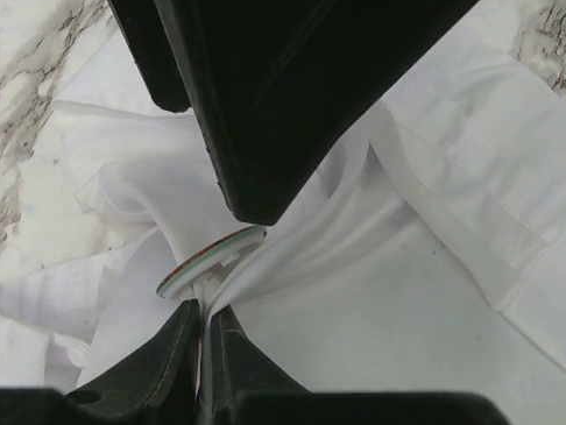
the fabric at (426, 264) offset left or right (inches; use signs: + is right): +4.4
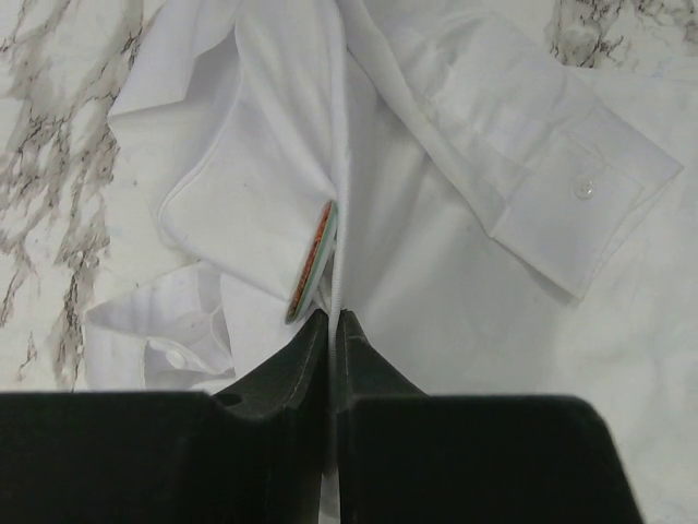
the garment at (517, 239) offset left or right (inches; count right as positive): +3.9
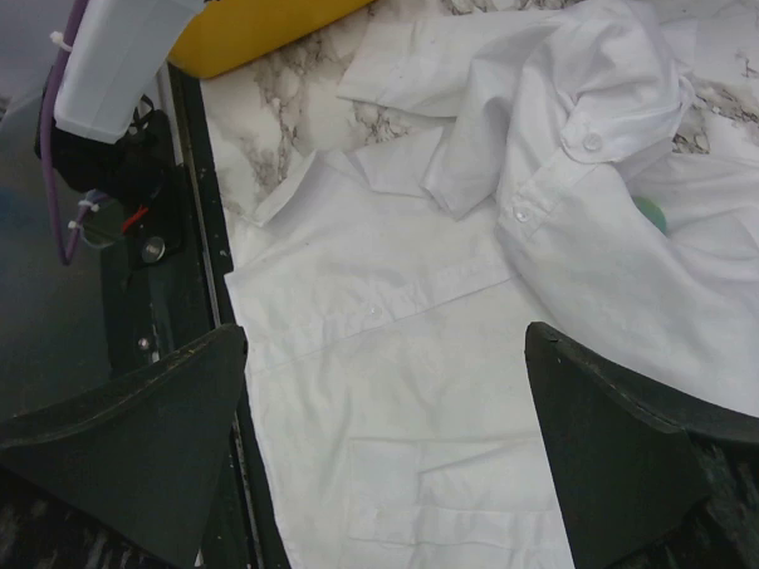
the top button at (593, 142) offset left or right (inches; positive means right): +5.1
